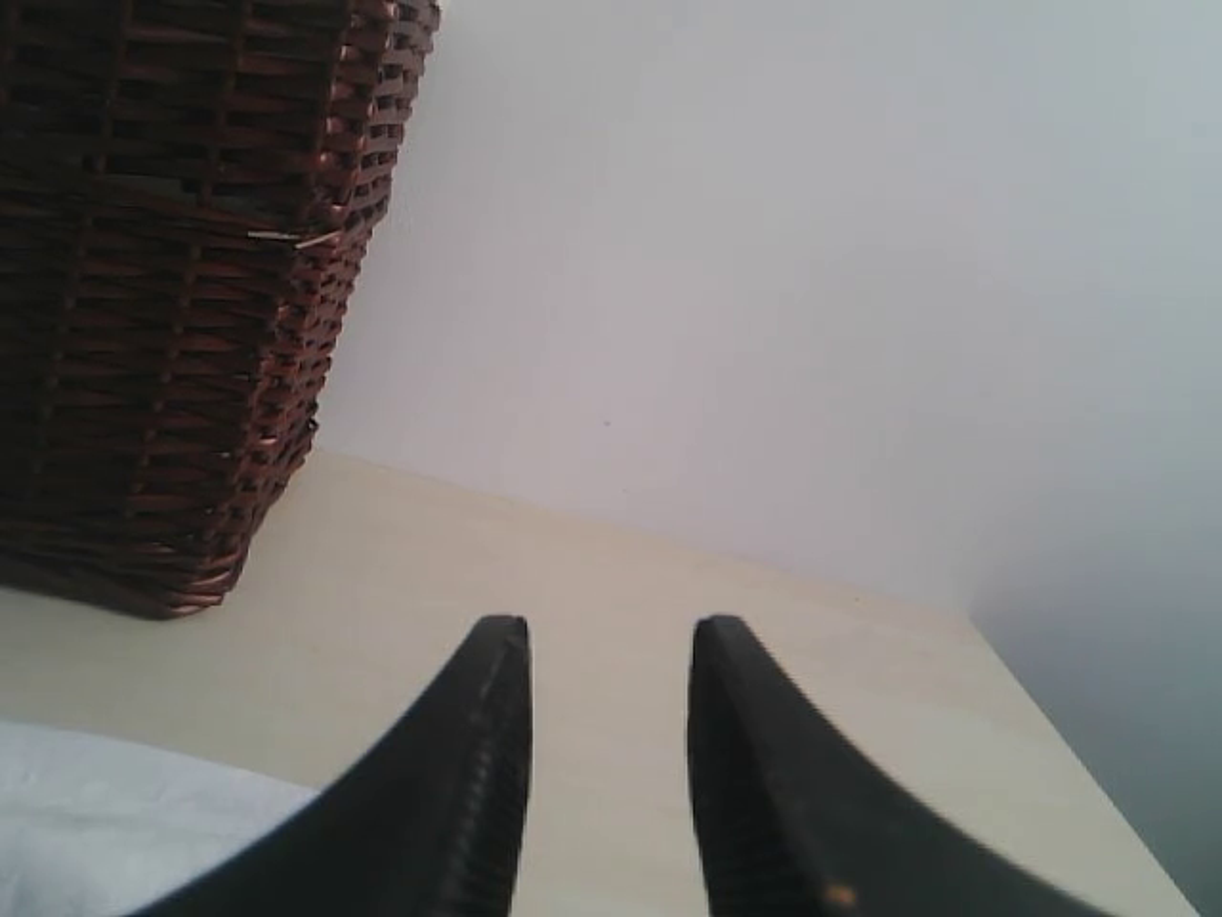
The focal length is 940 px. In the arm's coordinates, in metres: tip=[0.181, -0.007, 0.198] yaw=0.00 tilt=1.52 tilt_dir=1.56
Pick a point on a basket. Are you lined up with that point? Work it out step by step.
Basket: pixel (174, 287)
Spot straight below the gripper: below the picture
Error right in the picture ≈ -0.165 m
Error up in the picture ≈ 0.302 m
Picture right, in the arm's axes = (cos(yaw), sin(yaw)) = (cos(0.00), sin(0.00)) = (1.000, 0.000)
Picture up, in the arm's axes = (-sin(yaw), cos(yaw)) = (0.000, 1.000)
Move = error right × picture right + error up × picture up = -0.165 × (1.000, 0.000) + 0.302 × (0.000, 1.000) = (-0.165, 0.302) m
Target = tip + move = (0.181, -0.007) + (-0.165, 0.302) = (0.016, 0.295) m
Distance to move = √((-0.165)² + 0.302²) = 0.344 m
Lined up (within 0.02 m)? 0.344 ≥ 0.02, so no
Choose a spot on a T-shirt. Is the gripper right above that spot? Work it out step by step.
T-shirt: pixel (115, 824)
Spot straight below the gripper: below the picture
Error right in the picture ≈ -0.109 m
Error up in the picture ≈ 0.156 m
Picture right, in the arm's axes = (cos(yaw), sin(yaw)) = (cos(0.00), sin(0.00)) = (1.000, 0.000)
Picture up, in the arm's axes = (-sin(yaw), cos(yaw)) = (0.000, 1.000)
Move = error right × picture right + error up × picture up = -0.109 × (1.000, 0.000) + 0.156 × (0.000, 1.000) = (-0.109, 0.156) m
Target = tip + move = (0.181, -0.007) + (-0.109, 0.156) = (0.072, 0.149) m
Distance to move = √((-0.109)² + 0.156²) = 0.190 m
Lined up (within 0.02 m)? 0.190 ≥ 0.02, so no
